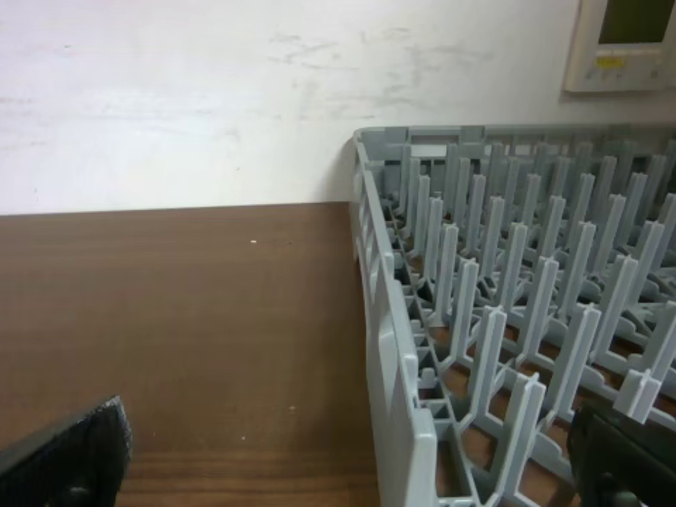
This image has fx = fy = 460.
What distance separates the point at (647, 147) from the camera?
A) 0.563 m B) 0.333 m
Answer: A)
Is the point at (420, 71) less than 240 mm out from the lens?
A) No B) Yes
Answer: A)
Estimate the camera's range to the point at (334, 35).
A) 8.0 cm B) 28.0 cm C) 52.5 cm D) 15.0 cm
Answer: C)
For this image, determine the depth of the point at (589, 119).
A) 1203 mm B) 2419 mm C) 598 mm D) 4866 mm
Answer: C)
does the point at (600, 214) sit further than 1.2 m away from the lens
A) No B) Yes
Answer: A)
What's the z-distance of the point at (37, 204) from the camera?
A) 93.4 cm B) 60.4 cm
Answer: B)
